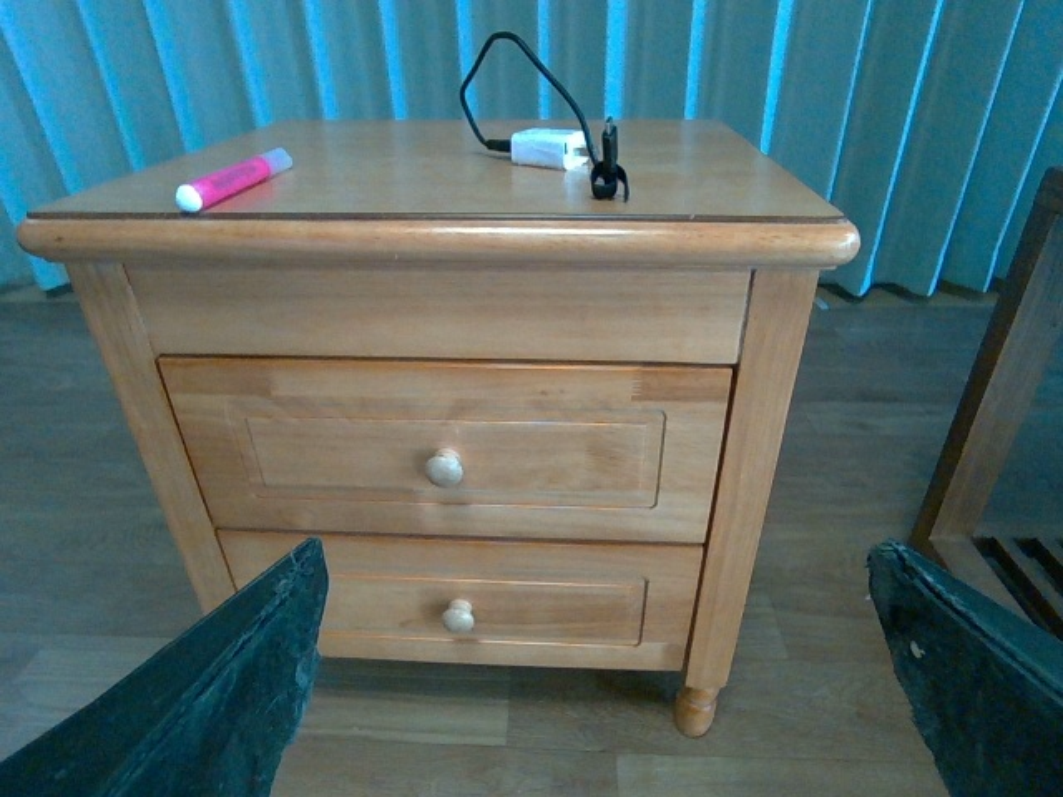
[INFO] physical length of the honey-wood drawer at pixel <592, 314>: 37.1 centimeters
